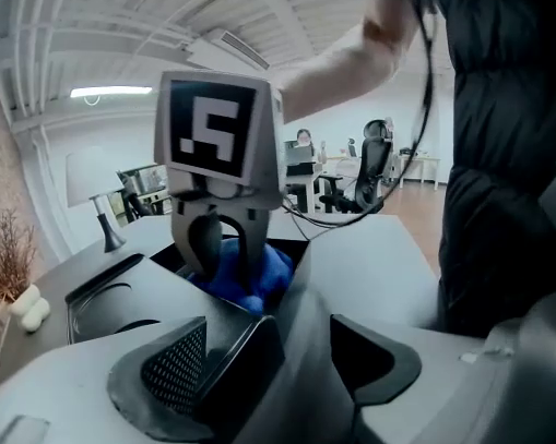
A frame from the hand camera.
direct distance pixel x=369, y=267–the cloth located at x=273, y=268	18 centimetres
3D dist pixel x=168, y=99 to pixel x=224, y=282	16 centimetres
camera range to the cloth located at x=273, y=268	18 centimetres
